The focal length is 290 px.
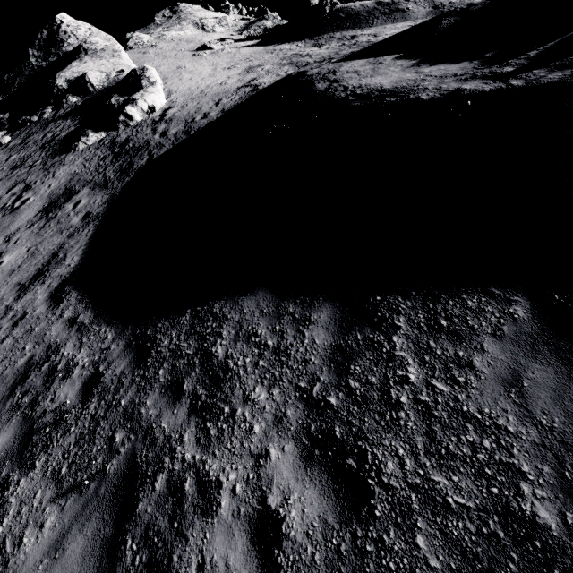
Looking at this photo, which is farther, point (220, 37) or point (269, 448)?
point (220, 37)

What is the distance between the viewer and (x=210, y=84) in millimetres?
21938

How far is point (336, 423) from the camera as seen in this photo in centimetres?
354

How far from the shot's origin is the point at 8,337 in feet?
22.9

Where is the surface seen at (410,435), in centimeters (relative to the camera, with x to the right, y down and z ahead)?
(140, 168, 323)

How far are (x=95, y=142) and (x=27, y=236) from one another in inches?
405

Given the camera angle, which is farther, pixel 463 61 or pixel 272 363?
pixel 463 61

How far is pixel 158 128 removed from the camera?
1750 centimetres

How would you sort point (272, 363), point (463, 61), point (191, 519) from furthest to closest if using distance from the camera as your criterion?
point (463, 61) → point (272, 363) → point (191, 519)

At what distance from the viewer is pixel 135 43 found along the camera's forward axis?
3944 cm

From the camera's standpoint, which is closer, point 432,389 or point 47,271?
point 432,389

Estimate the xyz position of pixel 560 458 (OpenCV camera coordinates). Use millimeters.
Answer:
(2616, 1648, 2740)

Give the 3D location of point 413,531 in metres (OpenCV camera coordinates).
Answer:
(1.21, 2.35, 2.74)

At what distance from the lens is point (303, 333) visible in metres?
4.49

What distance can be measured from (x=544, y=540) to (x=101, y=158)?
70.6ft

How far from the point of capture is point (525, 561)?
242 centimetres

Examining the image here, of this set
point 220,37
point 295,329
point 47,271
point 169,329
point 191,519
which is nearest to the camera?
point 191,519

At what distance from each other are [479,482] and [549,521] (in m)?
0.53

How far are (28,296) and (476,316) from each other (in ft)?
35.5

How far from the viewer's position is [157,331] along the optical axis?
5602 mm

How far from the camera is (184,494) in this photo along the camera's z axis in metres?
3.49

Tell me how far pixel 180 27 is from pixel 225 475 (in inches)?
2379

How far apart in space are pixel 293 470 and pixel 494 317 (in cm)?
320
